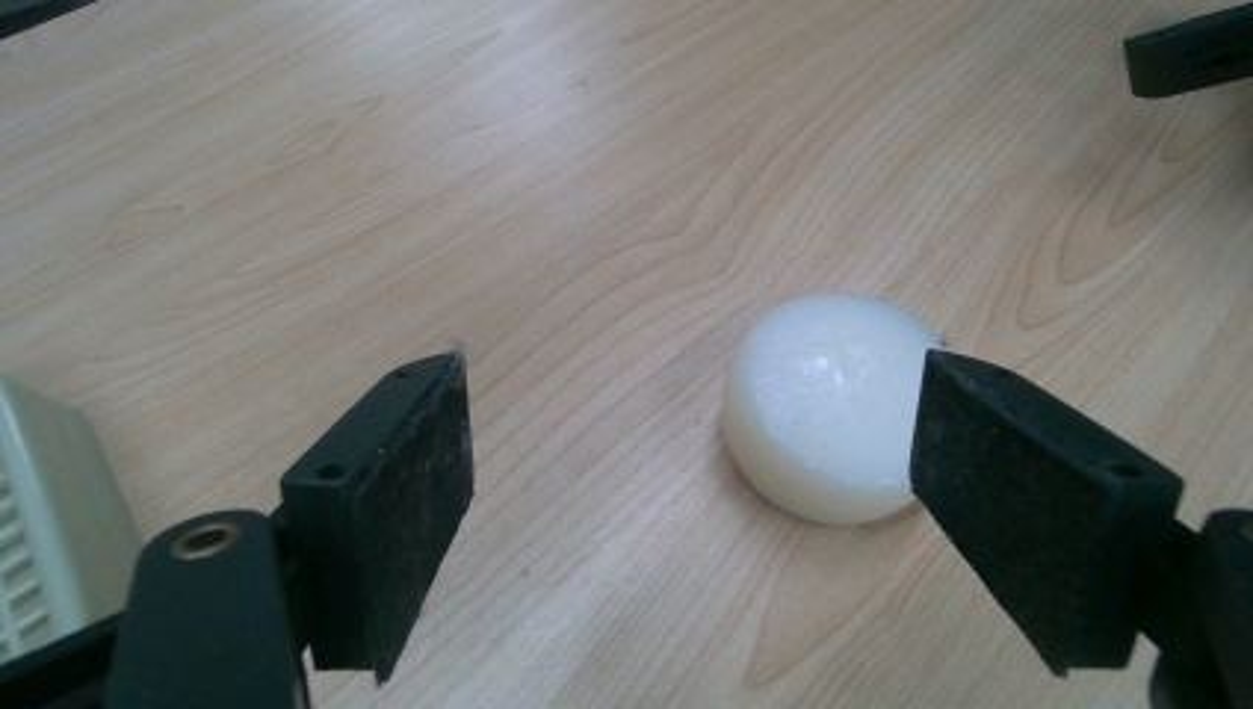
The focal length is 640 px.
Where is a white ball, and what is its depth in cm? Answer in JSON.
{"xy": [823, 379], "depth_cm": 17.2}
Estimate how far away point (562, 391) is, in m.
0.215
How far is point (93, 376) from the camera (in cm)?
22.5
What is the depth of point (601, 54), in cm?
31.1
